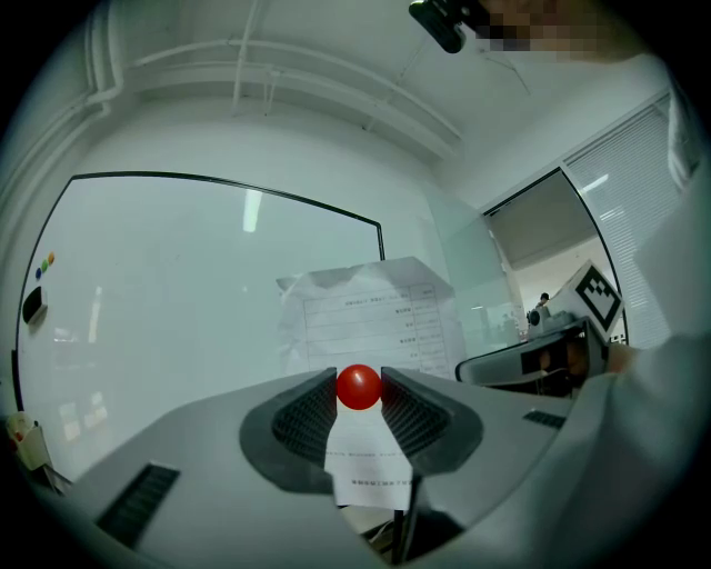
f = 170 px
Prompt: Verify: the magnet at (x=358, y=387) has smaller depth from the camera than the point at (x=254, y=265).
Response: yes

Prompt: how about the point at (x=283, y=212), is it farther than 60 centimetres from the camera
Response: no

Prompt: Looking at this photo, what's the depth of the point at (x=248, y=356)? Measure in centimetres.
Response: 28.2

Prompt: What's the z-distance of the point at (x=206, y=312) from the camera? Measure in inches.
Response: 10.3

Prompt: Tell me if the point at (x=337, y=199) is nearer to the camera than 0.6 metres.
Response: no

